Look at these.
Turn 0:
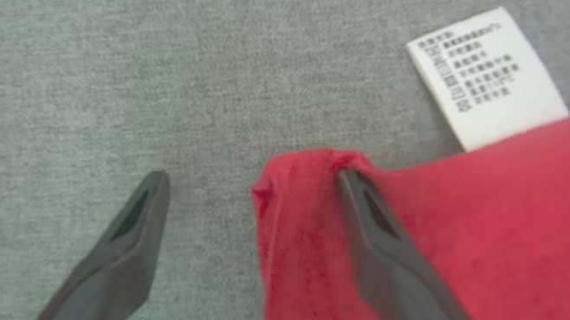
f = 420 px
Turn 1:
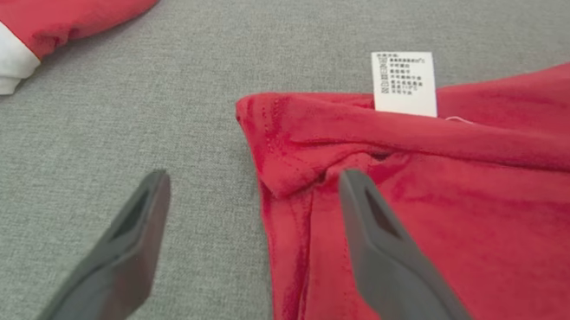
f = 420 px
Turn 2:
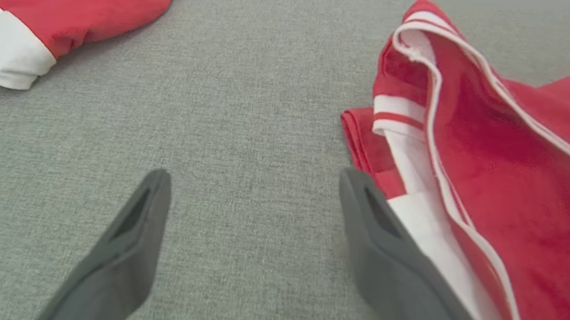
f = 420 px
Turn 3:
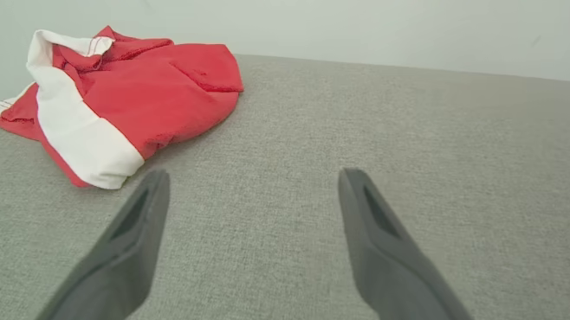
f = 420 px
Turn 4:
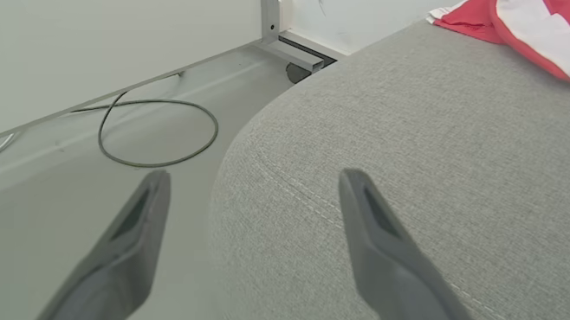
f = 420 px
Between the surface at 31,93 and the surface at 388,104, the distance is 62.5 centimeters.
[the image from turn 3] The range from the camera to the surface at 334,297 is 21.2 centimeters.
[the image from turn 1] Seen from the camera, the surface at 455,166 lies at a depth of 17.6 centimeters.
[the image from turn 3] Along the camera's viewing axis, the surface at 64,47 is 35.5 centimeters out.
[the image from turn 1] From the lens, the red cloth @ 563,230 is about 16.5 centimeters away.
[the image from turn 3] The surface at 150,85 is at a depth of 31.2 centimeters.
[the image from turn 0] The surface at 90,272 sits 7.3 centimeters from the camera.
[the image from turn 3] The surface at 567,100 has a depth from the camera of 40.4 centimeters.
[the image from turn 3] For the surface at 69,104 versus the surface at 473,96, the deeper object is the surface at 473,96.
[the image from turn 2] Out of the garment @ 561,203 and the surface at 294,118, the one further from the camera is the surface at 294,118.
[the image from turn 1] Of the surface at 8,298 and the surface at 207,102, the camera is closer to the surface at 8,298.
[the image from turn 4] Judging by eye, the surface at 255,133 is 34.4 centimeters from the camera.
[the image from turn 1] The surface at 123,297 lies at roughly 7.7 centimeters from the camera.
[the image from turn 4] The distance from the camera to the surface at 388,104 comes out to 34.0 centimeters.
